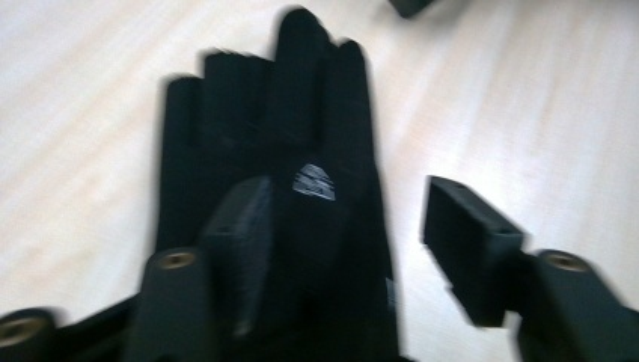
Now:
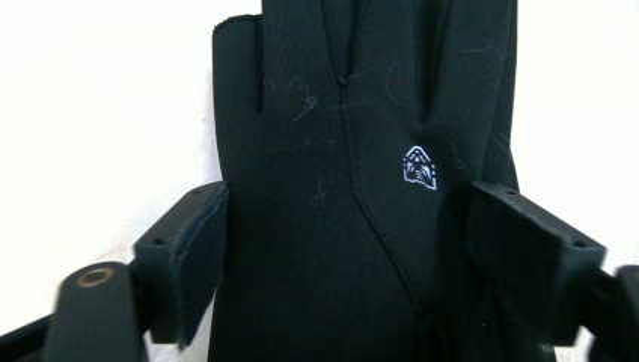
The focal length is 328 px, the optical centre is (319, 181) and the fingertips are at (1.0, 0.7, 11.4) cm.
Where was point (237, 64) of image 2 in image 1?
[184, 113]
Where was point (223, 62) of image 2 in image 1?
[172, 111]
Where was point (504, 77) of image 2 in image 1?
[366, 122]
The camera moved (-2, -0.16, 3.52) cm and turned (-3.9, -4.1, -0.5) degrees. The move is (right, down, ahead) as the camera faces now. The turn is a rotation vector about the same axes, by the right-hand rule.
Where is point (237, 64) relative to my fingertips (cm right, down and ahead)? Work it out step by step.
Same point in image 1: (184, 113)
Lens distortion: small
Without the rotation = (184, 113) rotated by (3.9, 4.1, 0.5) degrees = (209, 90)
Shift in x = 209 - 237 = -28 px
Pixels from centre = 209 - 319 = -110 px
Depth = (focal length * move right - pixels from centre * move ahead) / shift = (328 * (-2) - (-110) * 3.52) / (-28) = (-656 - (-387.2)) / (-28) = -268.8 / (-28) = 9.6 cm
Right of the camera = (x - centre x) * depth / focal length = (237 - 319) * 9.6 / 328 = -2.4 cm
Down from the camera = (y - centre y) * depth / focal length = (64 - 181) * 9.6 / 328 = -3.4 cm
Offset = (right, down, depth) - fingertips = (-2.4, -3.4, 9.6) - (1.0, 0.7, 11.4) = (-3.4, -4.1, -1.8) cm
If I closed now, would that point be between the fingertips? no
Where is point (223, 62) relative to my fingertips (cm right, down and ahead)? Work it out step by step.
Same point in image 1: (172, 111)
Lens distortion: small
Without the rotation = (172, 111) rotated by (3.9, 4.1, 0.5) degrees = (198, 88)
Shift in y = 88 - 62 = 26 px
Pixels from centre = 88 - 181 = -93 px
Depth = (focal length * move down - pixels from centre * move ahead) / shift = (328 * (-0.16) - (-93) * 3.52) / 26 = (-52.48 - (-327.36)) / 26 = 274.88 / 26 = 10.6 cm
Right of the camera = (x - centre x) * depth / focal length = (223 - 319) * 10.6 / 328 = -3.1 cm
Down from the camera = (y - centre y) * depth / focal length = (62 - 181) * 10.6 / 328 = -3.8 cm
Offset = (right, down, depth) - fingertips = (-3.1, -3.8, 10.6) - (1.0, 0.7, 11.4) = (-4.1, -4.5, -0.8) cm
If I closed now, would that point be between the fingertips? no
